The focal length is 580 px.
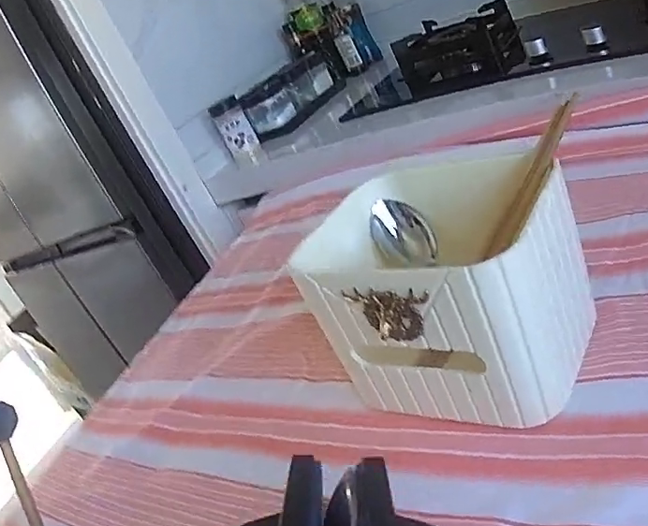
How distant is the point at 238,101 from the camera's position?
1002 millimetres

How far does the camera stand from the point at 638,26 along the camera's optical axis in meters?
0.71

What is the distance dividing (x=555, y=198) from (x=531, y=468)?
0.511ft

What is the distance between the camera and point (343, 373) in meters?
0.45

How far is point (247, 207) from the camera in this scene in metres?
1.01

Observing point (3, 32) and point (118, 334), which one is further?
point (118, 334)

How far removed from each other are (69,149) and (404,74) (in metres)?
0.64

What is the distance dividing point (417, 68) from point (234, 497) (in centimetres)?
77.7

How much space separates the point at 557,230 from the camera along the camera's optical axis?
0.31m

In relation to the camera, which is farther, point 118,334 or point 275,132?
point 118,334

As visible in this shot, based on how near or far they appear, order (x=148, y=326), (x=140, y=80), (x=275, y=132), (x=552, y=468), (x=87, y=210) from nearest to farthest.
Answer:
(x=552, y=468) < (x=140, y=80) < (x=275, y=132) < (x=87, y=210) < (x=148, y=326)

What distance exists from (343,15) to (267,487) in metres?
1.08

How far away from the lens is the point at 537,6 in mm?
1056

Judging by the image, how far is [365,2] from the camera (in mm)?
1243

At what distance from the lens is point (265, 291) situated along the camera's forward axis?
0.65m

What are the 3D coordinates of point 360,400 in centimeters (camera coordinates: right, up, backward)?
(2.7, -10.1, -41.7)

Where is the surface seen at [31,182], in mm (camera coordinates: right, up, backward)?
(-657, 194, -1172)

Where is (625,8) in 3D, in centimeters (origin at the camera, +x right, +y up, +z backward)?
(51.6, 45.6, -83.4)

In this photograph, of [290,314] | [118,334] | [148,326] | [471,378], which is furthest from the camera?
[118,334]

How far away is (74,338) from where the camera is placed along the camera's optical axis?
5.169ft

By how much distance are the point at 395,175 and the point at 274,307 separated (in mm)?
232

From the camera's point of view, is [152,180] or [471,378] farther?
[152,180]

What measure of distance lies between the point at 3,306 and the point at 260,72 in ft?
7.01
